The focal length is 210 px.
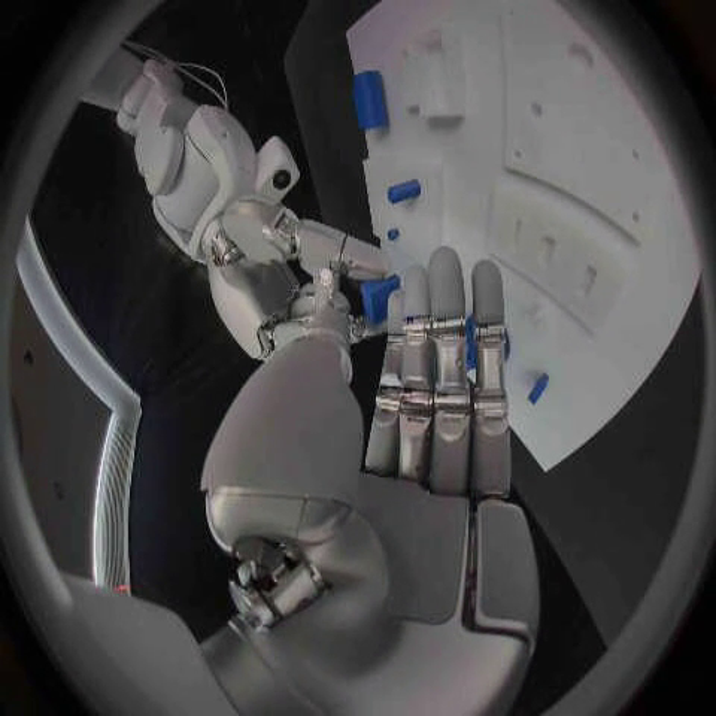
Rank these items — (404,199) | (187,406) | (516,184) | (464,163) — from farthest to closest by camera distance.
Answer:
(187,406), (404,199), (464,163), (516,184)

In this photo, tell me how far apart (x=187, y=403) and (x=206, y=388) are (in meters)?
0.17

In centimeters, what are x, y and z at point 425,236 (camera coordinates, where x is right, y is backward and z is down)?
(7.8, -22.5, -11.8)

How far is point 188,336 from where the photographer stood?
1050 mm

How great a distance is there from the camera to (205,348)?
1.07m

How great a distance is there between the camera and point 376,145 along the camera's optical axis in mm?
226

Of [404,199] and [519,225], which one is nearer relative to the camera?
[519,225]

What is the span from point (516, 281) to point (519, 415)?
0.14 metres

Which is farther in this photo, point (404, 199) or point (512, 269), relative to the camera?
point (404, 199)

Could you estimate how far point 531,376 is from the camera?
0.17 m

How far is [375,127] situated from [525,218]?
188 millimetres

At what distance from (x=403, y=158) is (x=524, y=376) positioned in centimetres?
24.7

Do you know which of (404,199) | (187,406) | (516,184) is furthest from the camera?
(187,406)

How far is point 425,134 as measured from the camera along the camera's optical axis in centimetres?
15.6

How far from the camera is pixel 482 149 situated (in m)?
0.12

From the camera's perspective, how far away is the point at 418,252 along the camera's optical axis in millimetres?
252

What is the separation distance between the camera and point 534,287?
133mm

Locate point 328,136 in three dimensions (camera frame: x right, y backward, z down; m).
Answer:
(-0.070, -0.332, -0.374)

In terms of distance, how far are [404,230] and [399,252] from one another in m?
0.05

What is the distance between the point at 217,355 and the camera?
1.02 metres

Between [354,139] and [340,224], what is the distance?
248mm

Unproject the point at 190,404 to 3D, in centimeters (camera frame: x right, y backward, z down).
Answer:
(-96.3, -88.7, 21.6)

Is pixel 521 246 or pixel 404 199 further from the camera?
pixel 404 199
